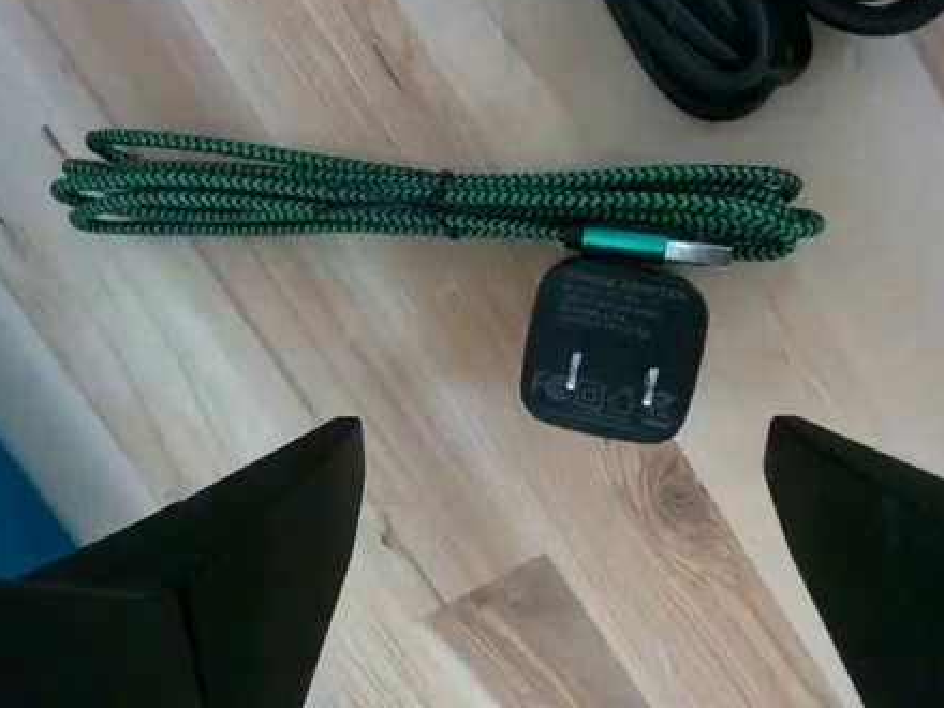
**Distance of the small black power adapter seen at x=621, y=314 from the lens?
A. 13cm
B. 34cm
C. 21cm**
A

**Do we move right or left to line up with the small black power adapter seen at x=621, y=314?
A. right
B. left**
A

